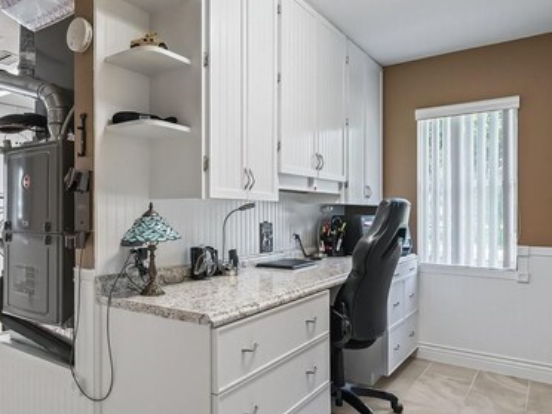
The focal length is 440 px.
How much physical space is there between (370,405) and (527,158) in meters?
2.20

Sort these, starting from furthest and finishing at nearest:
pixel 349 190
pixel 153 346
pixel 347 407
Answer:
1. pixel 349 190
2. pixel 347 407
3. pixel 153 346

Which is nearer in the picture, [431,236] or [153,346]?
[153,346]

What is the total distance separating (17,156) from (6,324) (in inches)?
35.8

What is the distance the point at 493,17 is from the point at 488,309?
7.00 ft

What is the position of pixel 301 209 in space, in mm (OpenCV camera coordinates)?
(181, 25, 3592)

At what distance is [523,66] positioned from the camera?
3739 mm

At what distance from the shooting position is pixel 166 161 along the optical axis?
2.05 metres

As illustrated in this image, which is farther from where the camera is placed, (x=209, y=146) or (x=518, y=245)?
(x=518, y=245)

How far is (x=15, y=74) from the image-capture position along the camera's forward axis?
234cm

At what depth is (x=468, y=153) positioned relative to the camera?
153 inches

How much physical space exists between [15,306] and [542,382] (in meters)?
3.58

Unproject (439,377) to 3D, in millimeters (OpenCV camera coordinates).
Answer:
(1157, 1244, 3467)

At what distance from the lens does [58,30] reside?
7.56ft

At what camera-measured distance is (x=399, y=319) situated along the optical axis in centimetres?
342

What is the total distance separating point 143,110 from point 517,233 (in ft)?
9.90

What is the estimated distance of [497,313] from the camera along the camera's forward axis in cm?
372

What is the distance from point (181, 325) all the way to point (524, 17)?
10.4 ft

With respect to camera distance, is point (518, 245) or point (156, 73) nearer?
point (156, 73)

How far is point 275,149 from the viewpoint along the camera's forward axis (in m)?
2.52

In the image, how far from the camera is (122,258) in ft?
6.22

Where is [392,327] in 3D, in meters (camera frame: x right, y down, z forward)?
(0.78, 0.84, 3.26)

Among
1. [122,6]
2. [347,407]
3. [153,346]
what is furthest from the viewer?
[347,407]
